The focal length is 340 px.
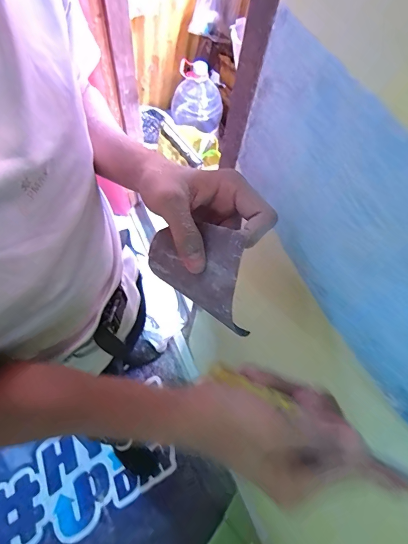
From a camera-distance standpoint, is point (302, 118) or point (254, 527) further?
point (254, 527)

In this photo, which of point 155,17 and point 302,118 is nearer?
point 302,118

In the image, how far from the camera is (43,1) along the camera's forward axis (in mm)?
229

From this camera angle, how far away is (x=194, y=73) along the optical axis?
1.53m

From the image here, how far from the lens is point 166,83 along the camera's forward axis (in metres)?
1.88

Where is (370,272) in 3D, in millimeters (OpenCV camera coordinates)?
(113, 0, 227)

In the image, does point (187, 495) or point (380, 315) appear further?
point (187, 495)

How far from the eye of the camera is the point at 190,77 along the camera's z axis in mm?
1515

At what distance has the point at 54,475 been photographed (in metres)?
1.32

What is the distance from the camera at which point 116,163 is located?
0.35 metres

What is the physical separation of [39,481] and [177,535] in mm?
569

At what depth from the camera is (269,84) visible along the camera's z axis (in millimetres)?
260

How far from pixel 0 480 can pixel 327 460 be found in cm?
153.9

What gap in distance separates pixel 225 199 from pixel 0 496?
1575 millimetres

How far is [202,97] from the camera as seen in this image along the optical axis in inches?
62.57

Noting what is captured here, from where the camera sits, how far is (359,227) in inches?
8.77

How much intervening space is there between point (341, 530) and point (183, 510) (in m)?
0.57

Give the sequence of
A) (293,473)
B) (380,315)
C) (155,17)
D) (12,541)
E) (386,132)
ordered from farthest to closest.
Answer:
(155,17) → (12,541) → (380,315) → (293,473) → (386,132)

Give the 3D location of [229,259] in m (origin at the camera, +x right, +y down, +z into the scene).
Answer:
(0.019, -0.009, 0.251)

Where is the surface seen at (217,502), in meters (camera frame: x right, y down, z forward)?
(0.053, 0.880, 1.282)

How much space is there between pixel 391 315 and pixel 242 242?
0.368 feet

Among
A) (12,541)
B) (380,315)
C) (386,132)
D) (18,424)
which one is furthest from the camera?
(12,541)

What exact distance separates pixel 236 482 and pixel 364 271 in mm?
1426
